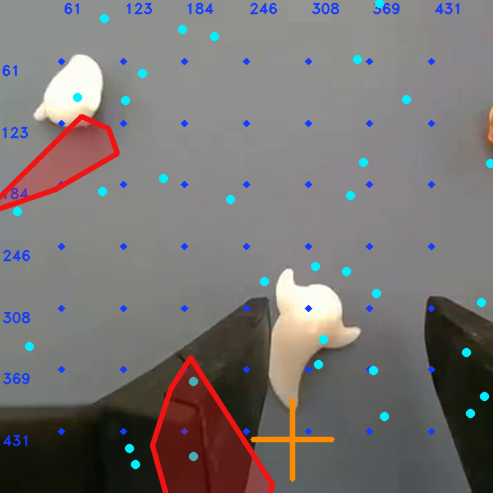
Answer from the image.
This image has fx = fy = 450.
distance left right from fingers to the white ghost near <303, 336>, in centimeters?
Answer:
1.1 centimeters to the left.
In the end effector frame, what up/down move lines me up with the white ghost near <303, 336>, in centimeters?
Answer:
0.7 centimeters down.
